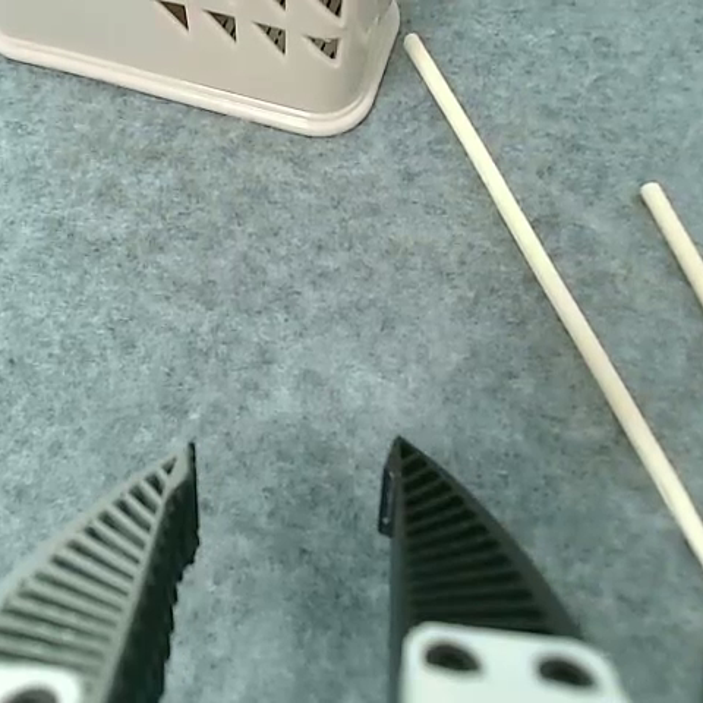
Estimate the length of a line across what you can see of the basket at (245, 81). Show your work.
True span ≈ 12.1 cm
Edge pixels: (47, 68), (384, 68)
Span in the image = 384 − 47 = 337 px
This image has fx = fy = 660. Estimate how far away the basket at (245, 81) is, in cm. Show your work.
Depth = focal length × true span / span in the image = 660 × 12.1 / 337 = 23.7 cm
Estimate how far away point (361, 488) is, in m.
0.18
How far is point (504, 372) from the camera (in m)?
0.20
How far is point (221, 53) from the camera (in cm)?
21.6
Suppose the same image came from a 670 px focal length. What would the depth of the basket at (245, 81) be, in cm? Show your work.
Depth = focal length × true span / span in the image = 670 × 12.1 / 337 = 24.1 cm
